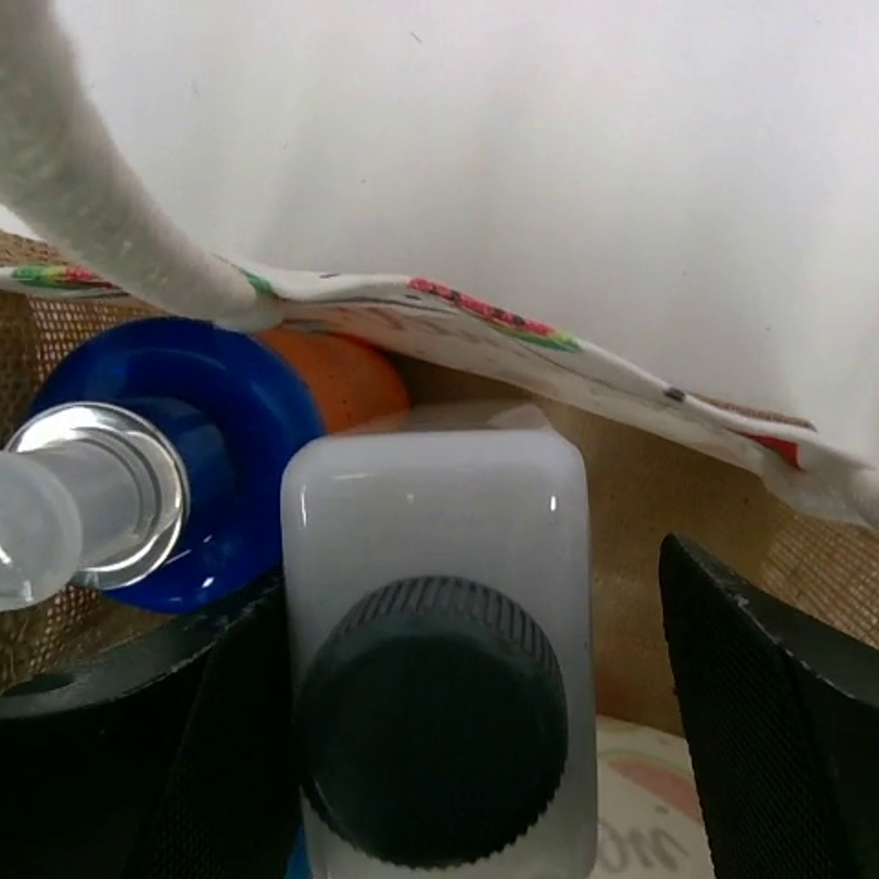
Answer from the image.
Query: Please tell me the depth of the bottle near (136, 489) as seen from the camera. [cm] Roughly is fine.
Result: In this image, the depth of the bottle near (136, 489) is roughly 10 cm.
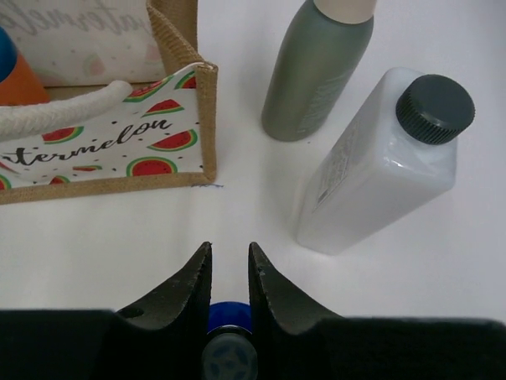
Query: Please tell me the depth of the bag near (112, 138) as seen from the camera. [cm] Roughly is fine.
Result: In this image, the depth of the bag near (112, 138) is roughly 23 cm.
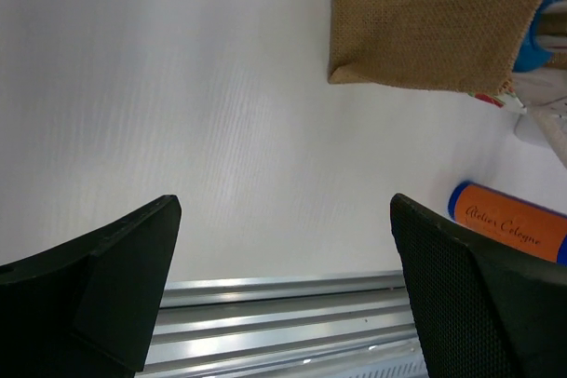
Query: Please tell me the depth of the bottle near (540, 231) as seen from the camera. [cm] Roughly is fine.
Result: In this image, the depth of the bottle near (540, 231) is roughly 36 cm.
